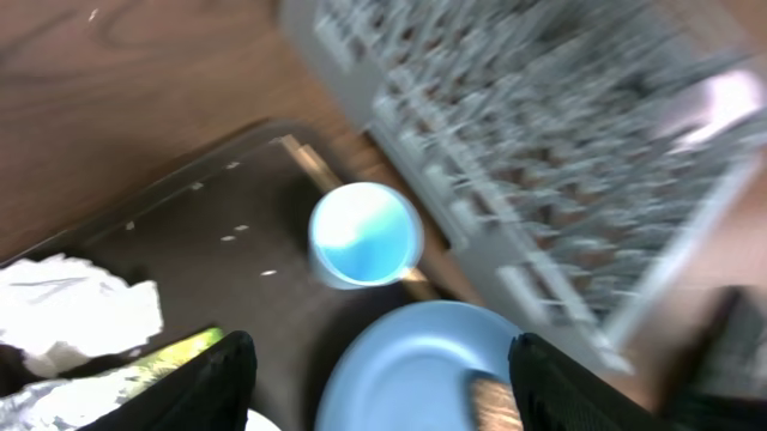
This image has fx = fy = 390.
**Question:** Find the displacement vector from the gripper fingertips to the light-blue cup, in meters, with components along the camera axes, x right, y up, z backward.
**Answer:** (-0.016, 0.024, -0.239)

**Question:** To reach the white tissue, what x, y, z offset in meters should be added to the fingertip position? Axes are the camera's: x right, y up, z backward.
**Answer:** (-0.208, -0.035, -0.164)

